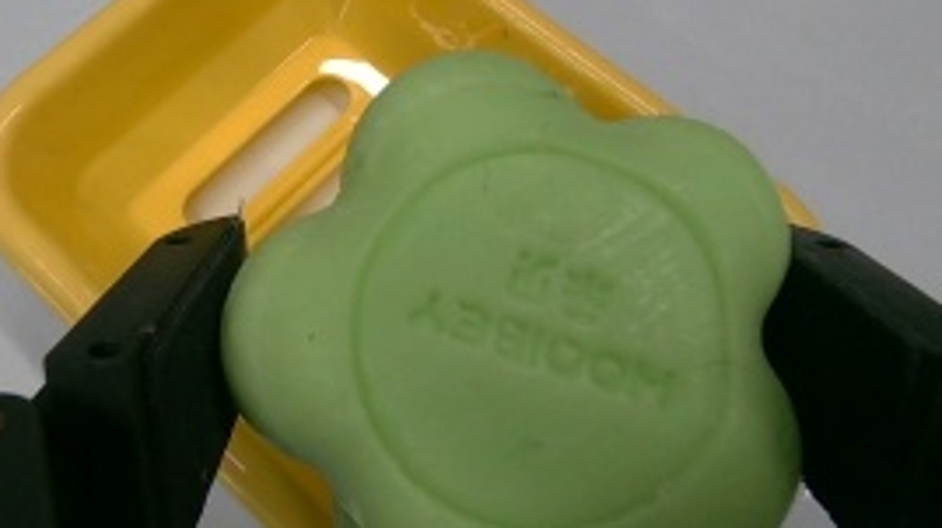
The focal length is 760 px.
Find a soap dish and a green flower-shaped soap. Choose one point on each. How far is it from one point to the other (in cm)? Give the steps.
Soap dish: at (243, 54), depth ≈ 15.6 cm
Green flower-shaped soap: at (495, 319), depth ≈ 7.1 cm
Difference across the image ≈ 6.3 cm
Depth difference = 15.6 - 7.1 = 8.5 cm
Total distance = √(difference across the image² + depth difference²) = √(6.3² + 8.5²) = 10.6 cm
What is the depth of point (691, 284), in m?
0.07
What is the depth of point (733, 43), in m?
0.18
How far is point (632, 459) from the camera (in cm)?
7.1
